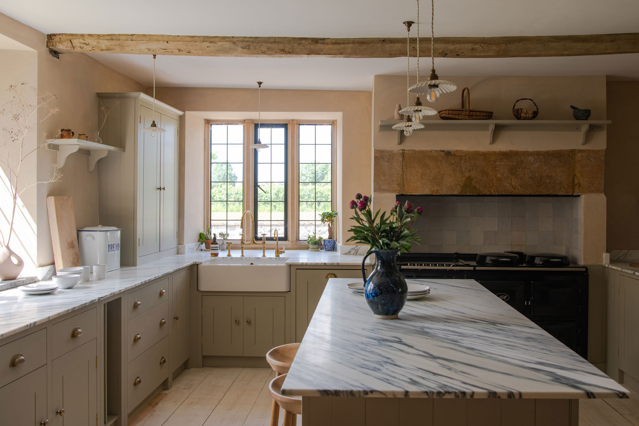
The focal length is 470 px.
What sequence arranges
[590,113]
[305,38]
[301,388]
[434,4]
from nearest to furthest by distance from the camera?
[301,388] < [434,4] < [305,38] < [590,113]

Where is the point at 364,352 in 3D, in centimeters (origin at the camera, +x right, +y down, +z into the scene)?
(16, 50, 168)

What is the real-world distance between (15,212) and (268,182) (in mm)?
2565

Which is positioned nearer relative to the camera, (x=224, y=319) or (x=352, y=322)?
(x=352, y=322)

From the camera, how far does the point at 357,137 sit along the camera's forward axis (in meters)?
4.62

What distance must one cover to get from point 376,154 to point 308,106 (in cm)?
97

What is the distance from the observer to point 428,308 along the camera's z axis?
7.68ft

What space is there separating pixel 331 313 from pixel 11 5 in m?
2.53

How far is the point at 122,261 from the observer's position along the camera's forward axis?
3863 mm

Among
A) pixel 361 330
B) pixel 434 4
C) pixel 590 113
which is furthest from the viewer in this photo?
pixel 590 113

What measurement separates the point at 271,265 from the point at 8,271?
1.89 m

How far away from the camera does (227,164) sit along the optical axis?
17.2 feet

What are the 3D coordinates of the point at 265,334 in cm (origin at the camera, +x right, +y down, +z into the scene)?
(-47, 106, 411)

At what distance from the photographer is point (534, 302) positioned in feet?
12.6

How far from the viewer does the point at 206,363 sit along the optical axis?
4.20m

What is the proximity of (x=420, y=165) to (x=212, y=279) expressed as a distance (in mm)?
2097

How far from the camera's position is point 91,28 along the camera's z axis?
10.3ft

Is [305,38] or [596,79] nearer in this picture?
[305,38]

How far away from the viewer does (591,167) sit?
399cm

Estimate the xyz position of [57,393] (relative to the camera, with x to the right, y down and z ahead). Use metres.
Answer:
(-1.25, 0.86, 2.31)

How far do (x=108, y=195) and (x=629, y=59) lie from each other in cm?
425

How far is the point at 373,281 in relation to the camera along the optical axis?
2.11m

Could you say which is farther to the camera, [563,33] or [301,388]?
[563,33]
